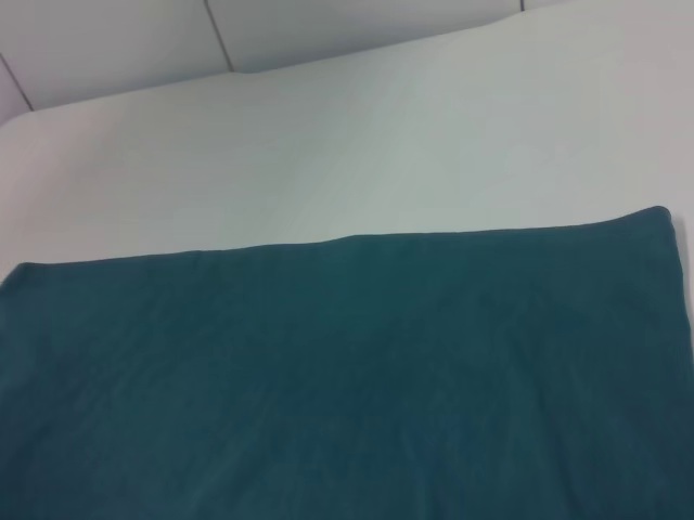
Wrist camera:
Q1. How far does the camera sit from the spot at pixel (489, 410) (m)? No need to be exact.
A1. That's 0.33 m.

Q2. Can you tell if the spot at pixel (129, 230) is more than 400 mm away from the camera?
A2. Yes.

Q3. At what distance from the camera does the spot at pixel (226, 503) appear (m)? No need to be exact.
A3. 0.33 m.

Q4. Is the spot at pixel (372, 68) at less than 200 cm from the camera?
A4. Yes.

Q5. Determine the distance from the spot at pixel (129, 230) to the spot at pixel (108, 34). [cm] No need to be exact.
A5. Looks like 45 cm.

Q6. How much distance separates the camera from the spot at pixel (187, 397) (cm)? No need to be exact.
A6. Approximately 40 cm.

